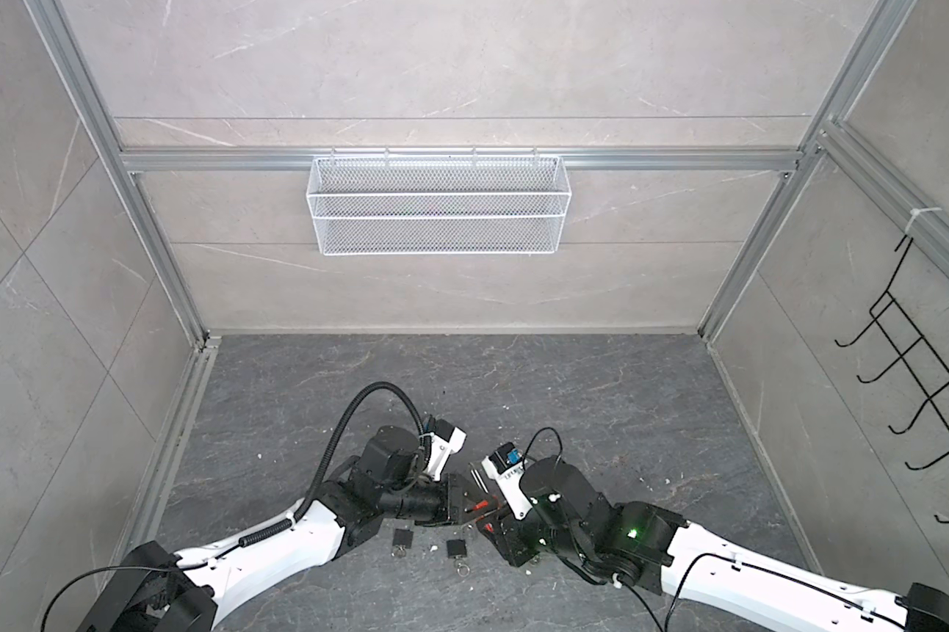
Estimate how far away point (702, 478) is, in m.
0.999
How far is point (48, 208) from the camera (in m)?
0.793
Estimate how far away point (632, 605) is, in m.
0.848
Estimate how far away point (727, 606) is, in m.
0.508
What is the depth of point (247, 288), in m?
1.168
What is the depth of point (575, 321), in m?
1.256
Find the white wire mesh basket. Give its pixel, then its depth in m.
(361, 213), 1.023 m
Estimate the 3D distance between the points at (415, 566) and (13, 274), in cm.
72.4
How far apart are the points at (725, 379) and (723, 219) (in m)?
0.367
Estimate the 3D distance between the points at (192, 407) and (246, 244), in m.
0.358
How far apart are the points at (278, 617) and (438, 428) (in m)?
0.399
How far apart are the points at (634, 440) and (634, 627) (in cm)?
35.5
